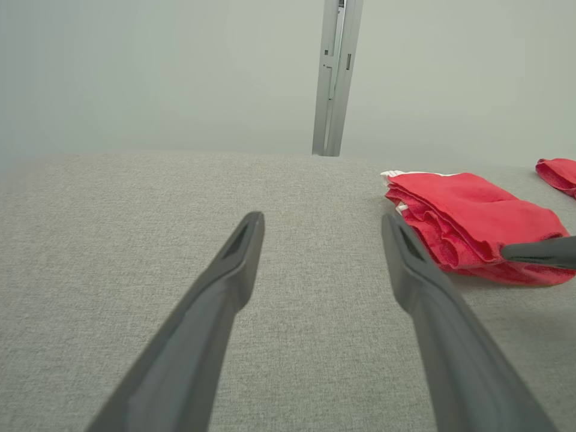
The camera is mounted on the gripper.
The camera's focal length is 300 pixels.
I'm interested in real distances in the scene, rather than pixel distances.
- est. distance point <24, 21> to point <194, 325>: 0.893 metres
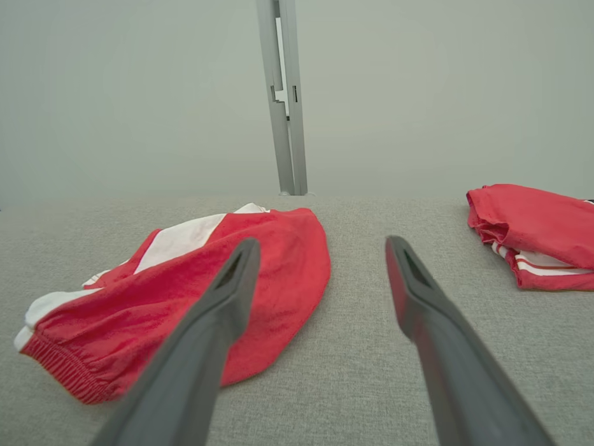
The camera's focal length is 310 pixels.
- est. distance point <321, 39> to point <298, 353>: 0.641 metres
